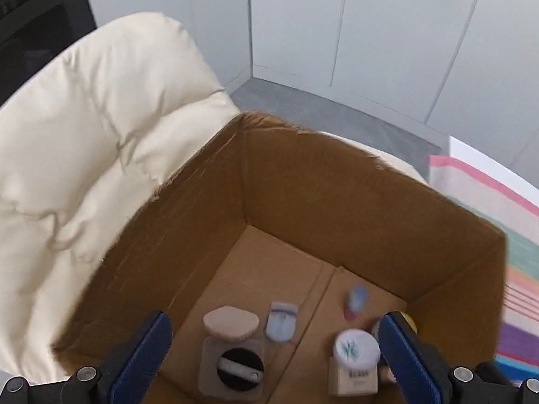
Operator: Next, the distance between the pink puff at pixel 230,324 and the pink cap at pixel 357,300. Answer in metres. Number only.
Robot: 0.172
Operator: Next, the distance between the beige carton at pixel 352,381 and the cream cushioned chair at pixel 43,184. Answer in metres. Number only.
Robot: 0.427
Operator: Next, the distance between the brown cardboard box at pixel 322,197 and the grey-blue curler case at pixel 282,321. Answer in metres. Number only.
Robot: 0.171
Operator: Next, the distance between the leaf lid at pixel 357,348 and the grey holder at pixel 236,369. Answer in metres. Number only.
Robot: 0.142
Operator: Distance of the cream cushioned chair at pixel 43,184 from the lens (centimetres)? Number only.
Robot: 24.3
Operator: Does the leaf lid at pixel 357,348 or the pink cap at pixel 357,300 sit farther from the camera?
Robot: pink cap
